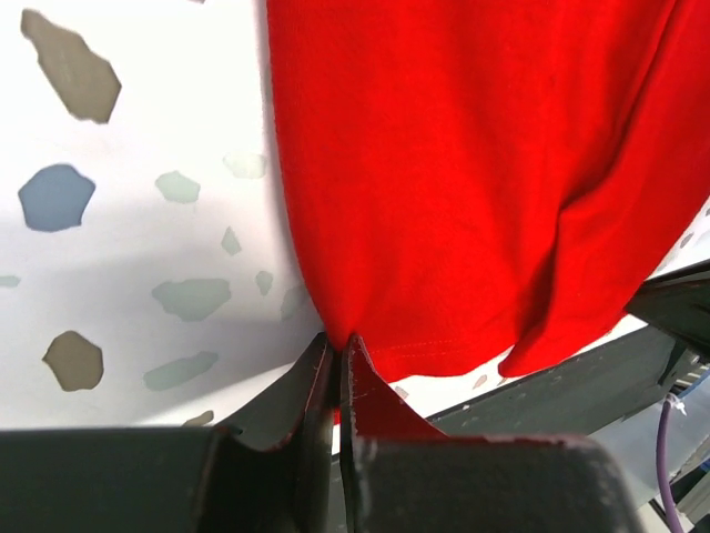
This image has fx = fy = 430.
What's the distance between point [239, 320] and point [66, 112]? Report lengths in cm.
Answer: Approximately 6.8 cm.
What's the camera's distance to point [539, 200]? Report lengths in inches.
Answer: It's about 6.0 in away.
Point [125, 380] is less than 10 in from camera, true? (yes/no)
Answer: Yes
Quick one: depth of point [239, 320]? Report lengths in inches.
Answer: Estimated at 5.0 in.
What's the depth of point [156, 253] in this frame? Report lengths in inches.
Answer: 4.1 in, roughly.
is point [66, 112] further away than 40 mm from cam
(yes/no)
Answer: Yes
